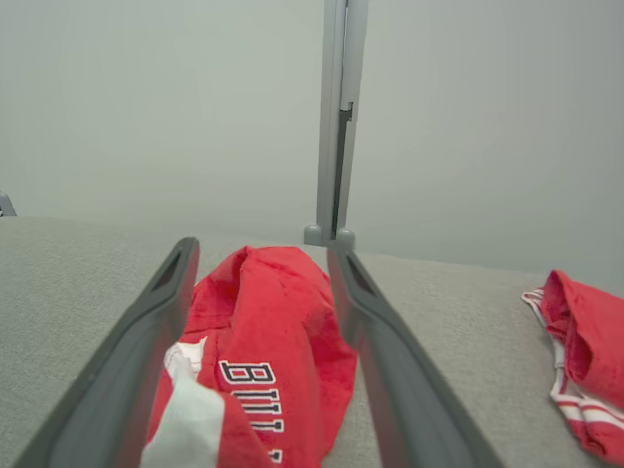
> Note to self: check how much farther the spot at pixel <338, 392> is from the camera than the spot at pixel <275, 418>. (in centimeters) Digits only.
8.3
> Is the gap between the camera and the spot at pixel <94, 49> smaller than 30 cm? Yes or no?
no
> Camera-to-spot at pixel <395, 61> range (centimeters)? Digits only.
56.0
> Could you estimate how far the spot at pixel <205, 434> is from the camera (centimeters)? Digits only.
11.6
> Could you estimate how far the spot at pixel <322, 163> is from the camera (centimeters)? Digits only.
66.9
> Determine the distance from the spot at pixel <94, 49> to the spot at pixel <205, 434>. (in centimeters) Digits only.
80.3
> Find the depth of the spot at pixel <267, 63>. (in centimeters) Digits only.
58.8
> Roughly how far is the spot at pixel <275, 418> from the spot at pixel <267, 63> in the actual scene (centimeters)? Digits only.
59.7
